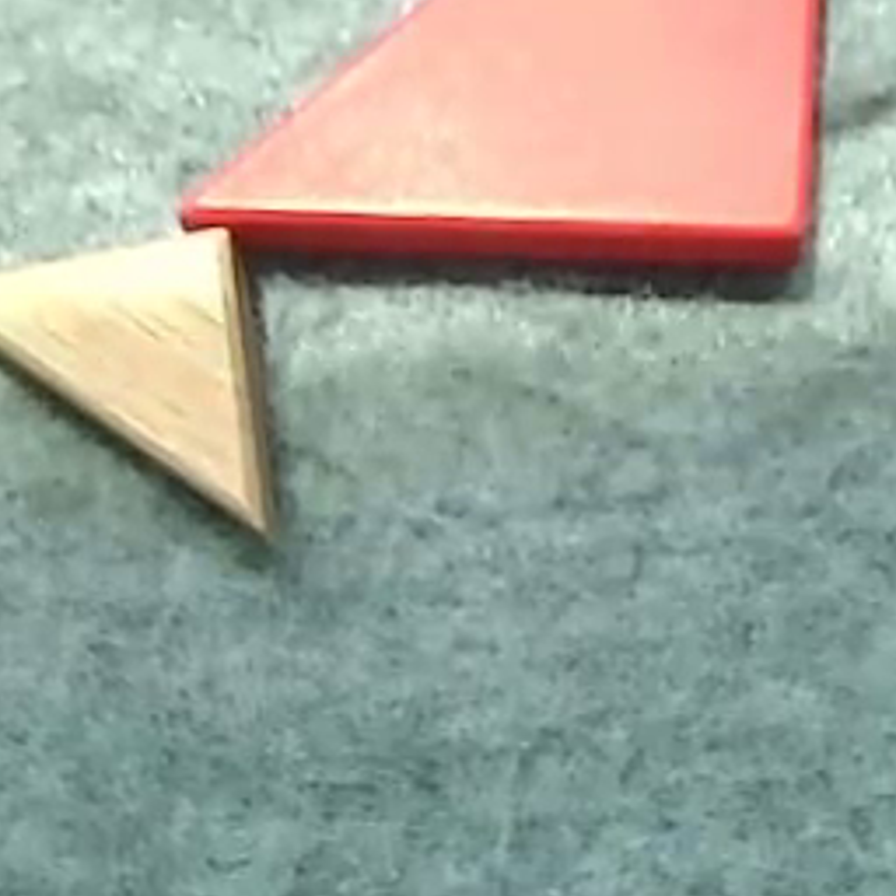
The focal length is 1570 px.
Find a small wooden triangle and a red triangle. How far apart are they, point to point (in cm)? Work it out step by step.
Small wooden triangle: at (131, 334), depth ≈ 16.8 cm
Red triangle: at (596, 92), depth ≈ 17.1 cm
Offset across the image ≈ 5.6 cm
Depth offset = 17.1 - 16.8 = 0.3 cm
Total distance = √(offset across the image² + depth offset²) = √(5.6² + 0.3²) = 5.6 cm
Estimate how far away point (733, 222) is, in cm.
16.8
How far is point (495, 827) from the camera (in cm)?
16.8
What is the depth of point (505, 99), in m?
0.172
